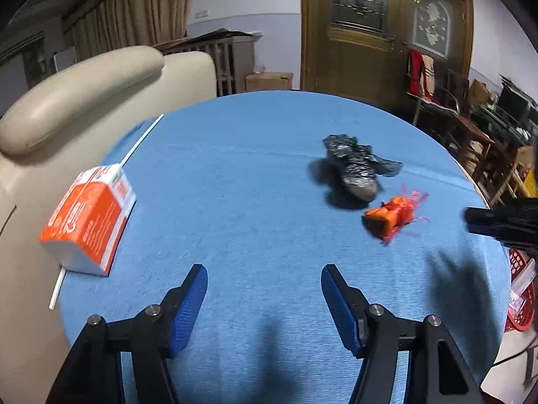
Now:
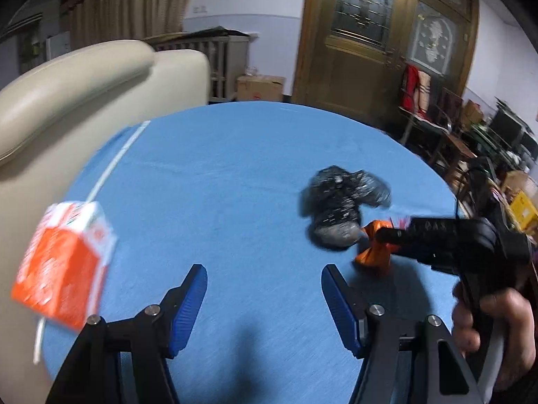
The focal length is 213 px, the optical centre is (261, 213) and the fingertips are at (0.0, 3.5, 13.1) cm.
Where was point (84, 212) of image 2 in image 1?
[110, 170]
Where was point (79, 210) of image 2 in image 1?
[106, 169]
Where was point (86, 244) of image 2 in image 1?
[111, 193]
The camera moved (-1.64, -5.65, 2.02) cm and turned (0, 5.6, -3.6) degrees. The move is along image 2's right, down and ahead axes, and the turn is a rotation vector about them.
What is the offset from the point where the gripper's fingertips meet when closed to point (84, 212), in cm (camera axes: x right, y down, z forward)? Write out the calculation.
Same point in image 1: (110, 170)
Lens distortion: too large to triangulate
Estimated depth ~ 16.7 cm
Right of the camera ~ -18.9 cm
Down from the camera ~ -0.1 cm
From the fingertips = (right, down, depth) - fingertips = (-18.9, -0.1, 16.7) - (0.0, 3.5, 13.1) = (-18.9, -3.6, 3.6) cm
Between the fingers? no
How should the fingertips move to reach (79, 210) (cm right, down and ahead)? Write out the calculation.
Same point in image 1: (106, 169)
Lens distortion: too large to triangulate
Estimated depth ~ 16.6 cm
Right of the camera ~ -19.6 cm
Down from the camera ~ -0.3 cm
From the fingertips = (right, down, depth) - fingertips = (-19.6, -0.3, 16.6) - (0.0, 3.5, 13.1) = (-19.6, -3.8, 3.5) cm
Between the fingers? no
